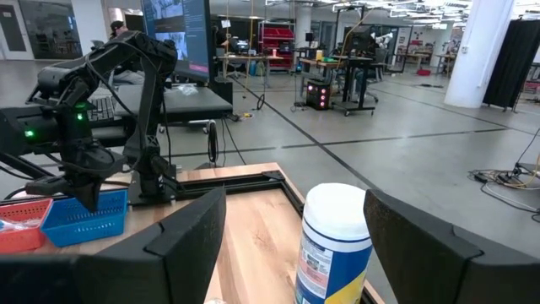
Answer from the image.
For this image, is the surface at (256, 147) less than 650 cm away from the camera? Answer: yes
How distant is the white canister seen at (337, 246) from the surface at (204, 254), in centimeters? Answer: 31.9 cm
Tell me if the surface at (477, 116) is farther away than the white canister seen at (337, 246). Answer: yes
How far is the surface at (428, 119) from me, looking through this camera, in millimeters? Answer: 4759 mm
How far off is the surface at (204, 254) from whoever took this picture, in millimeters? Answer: 82 mm
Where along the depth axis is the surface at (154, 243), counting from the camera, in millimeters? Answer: 62 mm
